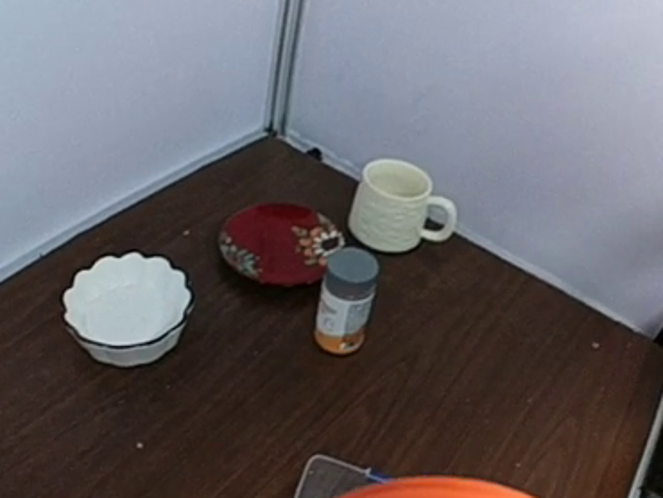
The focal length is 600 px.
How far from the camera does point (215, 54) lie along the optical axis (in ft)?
2.743

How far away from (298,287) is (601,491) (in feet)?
1.343

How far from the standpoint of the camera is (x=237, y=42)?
858 mm

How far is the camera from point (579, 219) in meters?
0.775

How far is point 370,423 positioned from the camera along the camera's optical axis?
0.573 m

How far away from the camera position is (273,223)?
0.783 metres

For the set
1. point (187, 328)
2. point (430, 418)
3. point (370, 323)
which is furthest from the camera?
point (370, 323)

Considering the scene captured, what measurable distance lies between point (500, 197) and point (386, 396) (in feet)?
1.243

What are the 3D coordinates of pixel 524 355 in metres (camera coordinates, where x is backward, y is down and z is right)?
(-0.670, 0.124, 0.224)

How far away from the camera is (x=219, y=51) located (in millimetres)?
839

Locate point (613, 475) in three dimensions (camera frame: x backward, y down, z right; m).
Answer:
(-0.547, 0.237, 0.290)

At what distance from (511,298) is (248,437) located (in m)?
0.390

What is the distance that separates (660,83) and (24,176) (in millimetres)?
764

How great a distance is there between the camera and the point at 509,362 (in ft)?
2.157

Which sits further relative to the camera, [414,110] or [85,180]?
[414,110]

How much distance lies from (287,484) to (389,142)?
571 millimetres

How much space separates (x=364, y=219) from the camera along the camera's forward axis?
77.2cm

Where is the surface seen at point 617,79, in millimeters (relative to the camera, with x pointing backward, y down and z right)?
(-664, -215, 344)

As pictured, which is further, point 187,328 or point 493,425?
point 187,328

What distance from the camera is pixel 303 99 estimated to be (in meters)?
0.994

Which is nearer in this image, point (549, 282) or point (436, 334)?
point (436, 334)

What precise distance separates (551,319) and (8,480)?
2.103 ft

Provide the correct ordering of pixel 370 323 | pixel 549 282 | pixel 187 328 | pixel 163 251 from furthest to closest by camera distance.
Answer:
1. pixel 549 282
2. pixel 163 251
3. pixel 370 323
4. pixel 187 328
